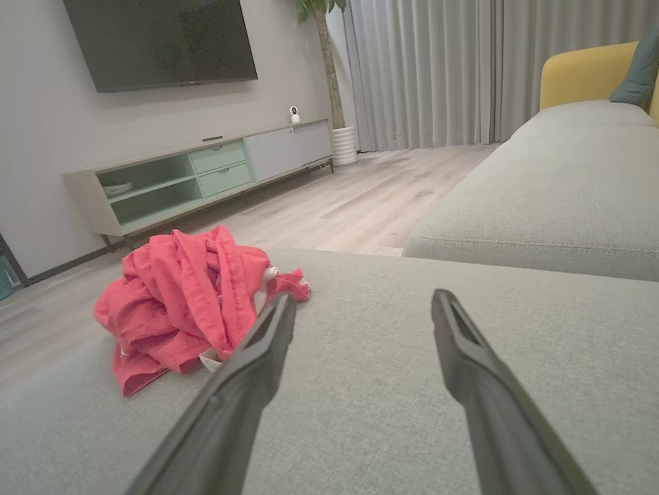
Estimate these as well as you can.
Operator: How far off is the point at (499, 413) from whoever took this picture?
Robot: 6.1 centimetres
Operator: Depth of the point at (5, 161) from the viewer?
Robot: 178.8 centimetres
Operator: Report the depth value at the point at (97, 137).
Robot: 211.9 centimetres
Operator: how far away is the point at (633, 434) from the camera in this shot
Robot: 16.0 centimetres
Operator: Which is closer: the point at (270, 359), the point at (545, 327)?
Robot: the point at (270, 359)
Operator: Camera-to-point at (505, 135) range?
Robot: 334.7 centimetres
